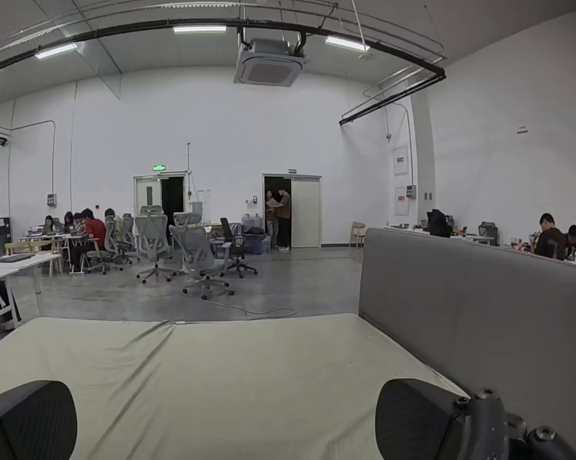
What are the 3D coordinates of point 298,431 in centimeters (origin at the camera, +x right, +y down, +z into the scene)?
(5.8, 55.1, 60.3)

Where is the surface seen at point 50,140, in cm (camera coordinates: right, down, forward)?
(-585.3, -252.2, 467.4)

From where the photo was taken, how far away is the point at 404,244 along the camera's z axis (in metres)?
1.186

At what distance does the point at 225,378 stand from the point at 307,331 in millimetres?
536

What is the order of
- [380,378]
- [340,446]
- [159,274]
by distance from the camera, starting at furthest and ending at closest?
[159,274] → [380,378] → [340,446]

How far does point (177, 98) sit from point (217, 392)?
646.3 centimetres

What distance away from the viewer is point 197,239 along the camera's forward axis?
300.5 centimetres

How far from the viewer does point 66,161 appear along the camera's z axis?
4.886 meters

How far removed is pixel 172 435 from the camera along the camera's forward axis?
52.2cm

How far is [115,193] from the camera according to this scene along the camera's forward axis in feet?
17.651

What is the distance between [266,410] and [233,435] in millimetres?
143

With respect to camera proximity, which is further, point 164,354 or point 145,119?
point 145,119

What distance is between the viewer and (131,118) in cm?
526.2

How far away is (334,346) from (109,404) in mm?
935

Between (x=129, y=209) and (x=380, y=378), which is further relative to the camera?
(x=129, y=209)

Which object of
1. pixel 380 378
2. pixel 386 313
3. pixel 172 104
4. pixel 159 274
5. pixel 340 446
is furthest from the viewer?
pixel 172 104

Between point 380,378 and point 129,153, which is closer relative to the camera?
point 380,378

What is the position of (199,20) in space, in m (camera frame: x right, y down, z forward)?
(-1.002, -2.927, 2.804)

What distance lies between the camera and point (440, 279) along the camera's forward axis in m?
0.952

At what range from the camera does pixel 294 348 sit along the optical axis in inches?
43.09

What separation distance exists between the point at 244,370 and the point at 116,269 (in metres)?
4.291

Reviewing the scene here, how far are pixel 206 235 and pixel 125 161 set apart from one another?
398.8 cm

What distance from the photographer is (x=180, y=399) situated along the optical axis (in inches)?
26.87
